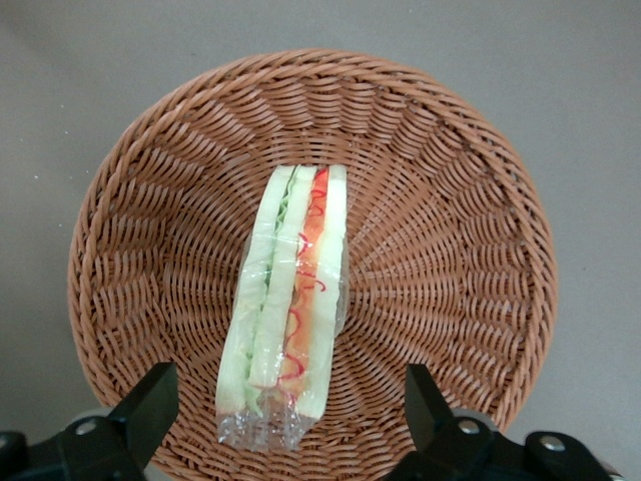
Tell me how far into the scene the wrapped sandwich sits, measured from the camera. 167 millimetres
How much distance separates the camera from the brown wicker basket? 275 millimetres
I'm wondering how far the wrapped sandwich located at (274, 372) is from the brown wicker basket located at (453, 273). 160 millimetres
